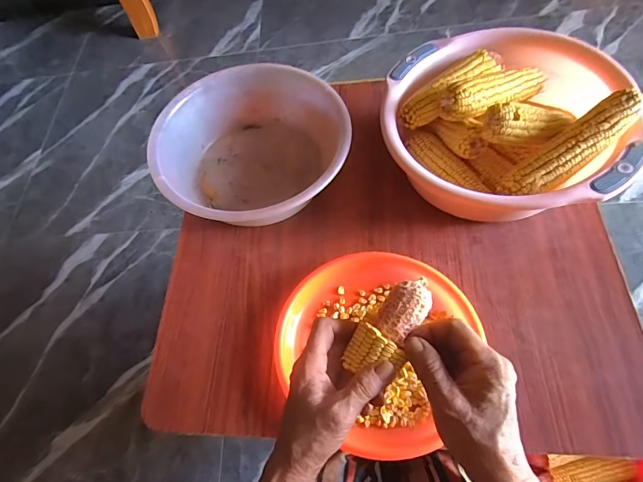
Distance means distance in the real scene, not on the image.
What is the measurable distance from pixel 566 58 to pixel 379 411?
0.515m

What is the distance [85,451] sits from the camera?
0.787 m

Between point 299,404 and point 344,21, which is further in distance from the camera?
point 344,21

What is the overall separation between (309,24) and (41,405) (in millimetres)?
1544

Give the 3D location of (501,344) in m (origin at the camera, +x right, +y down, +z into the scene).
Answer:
(0.211, 0.124, 0.463)

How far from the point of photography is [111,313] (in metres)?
0.957

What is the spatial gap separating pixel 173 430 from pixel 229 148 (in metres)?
0.431

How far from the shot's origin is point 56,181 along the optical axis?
1.199m

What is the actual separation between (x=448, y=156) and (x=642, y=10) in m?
1.513

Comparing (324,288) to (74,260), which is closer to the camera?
(324,288)

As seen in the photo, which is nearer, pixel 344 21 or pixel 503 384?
pixel 503 384

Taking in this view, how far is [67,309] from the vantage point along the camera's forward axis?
0.969 metres

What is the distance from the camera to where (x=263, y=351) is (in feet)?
1.538

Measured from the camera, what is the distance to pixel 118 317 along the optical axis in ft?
3.143

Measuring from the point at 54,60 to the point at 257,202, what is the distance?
147.7cm

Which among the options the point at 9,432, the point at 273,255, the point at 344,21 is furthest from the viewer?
the point at 344,21

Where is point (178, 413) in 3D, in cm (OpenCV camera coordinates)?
(-17.1, 20.7, 43.0)

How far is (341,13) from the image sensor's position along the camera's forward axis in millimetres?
1567

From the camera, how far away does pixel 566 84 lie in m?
0.553

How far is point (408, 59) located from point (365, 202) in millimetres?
210

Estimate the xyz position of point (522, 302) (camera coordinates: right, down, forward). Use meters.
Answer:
(0.244, 0.077, 0.486)

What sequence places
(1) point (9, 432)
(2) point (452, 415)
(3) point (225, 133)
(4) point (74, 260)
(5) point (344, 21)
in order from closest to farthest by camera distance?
(2) point (452, 415) → (3) point (225, 133) → (1) point (9, 432) → (4) point (74, 260) → (5) point (344, 21)

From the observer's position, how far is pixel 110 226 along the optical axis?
1086 mm
